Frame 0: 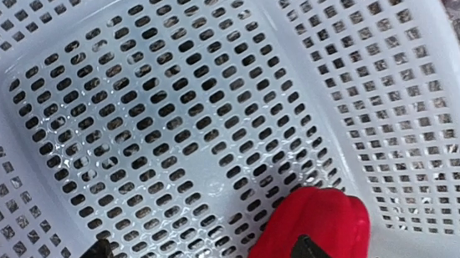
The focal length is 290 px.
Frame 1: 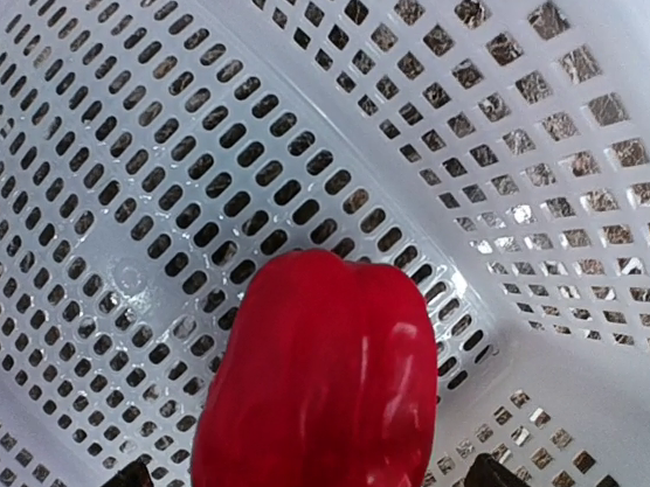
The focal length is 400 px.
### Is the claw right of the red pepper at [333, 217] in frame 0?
No

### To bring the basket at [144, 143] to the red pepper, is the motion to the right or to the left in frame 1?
Right

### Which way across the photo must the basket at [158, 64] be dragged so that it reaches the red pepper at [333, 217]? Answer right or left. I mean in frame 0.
Right

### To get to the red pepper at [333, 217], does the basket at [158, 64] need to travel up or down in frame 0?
Down

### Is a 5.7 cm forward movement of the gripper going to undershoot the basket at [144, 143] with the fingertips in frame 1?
Yes

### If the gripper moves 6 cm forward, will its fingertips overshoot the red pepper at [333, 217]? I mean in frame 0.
Yes

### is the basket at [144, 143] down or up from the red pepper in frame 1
Up

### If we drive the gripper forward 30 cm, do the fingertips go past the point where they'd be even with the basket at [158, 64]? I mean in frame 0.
Yes

